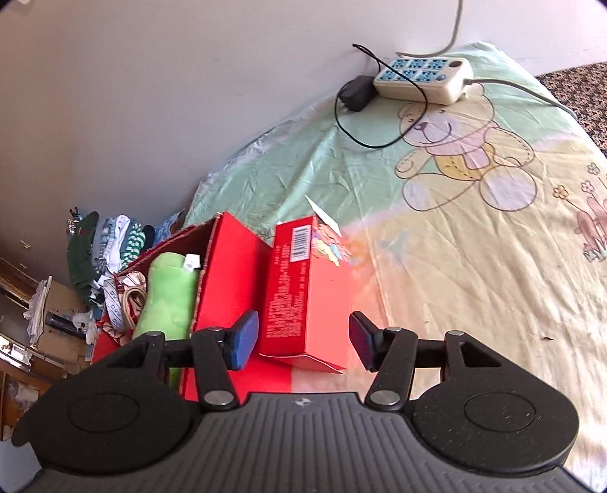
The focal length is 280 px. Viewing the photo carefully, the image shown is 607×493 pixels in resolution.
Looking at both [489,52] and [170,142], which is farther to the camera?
[170,142]

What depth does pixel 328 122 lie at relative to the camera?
48.4cm

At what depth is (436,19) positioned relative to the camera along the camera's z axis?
351 millimetres

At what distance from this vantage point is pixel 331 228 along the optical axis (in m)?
0.284

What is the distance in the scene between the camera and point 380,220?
312 millimetres

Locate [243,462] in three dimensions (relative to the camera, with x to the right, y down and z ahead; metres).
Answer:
(-0.011, 0.038, 0.039)

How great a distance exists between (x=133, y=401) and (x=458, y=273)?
254 mm

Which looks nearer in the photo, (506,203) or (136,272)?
(506,203)

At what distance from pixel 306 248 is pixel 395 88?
32.3 centimetres

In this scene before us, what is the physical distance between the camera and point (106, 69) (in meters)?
0.435

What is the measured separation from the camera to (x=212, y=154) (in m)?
0.663

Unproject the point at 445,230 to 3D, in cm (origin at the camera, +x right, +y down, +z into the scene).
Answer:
(14.1, -1.6, 25.7)

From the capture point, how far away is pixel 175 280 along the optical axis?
22.8 centimetres

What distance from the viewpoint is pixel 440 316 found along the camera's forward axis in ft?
0.724

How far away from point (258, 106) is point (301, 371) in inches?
20.51

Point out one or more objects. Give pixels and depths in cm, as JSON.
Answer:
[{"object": "pastel teddy-bear cloth", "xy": [474, 228], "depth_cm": 23.8}, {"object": "cream power strip", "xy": [425, 77], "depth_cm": 33.9}, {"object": "black adapter", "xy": [356, 92], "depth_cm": 42.7}]

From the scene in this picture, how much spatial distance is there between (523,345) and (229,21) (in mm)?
630

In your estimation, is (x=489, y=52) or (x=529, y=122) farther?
(x=489, y=52)
